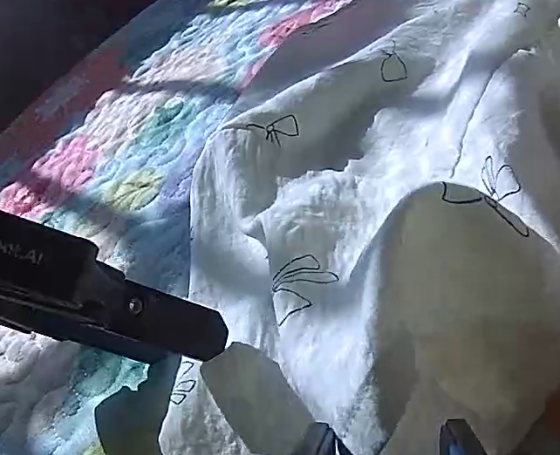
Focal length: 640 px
Please tell me the depth of the spot at column 384, row 195 as seen from the camera. In cm, please. Leave out the unit.
26.3
What's the additional depth of the spot at column 301, row 257 compared with the spot at column 350, row 319 (cm)? Leave out the unit.
8.8
What distance is the spot at column 525, row 272 from the camera at (cm)? Leave out the unit.
15.8
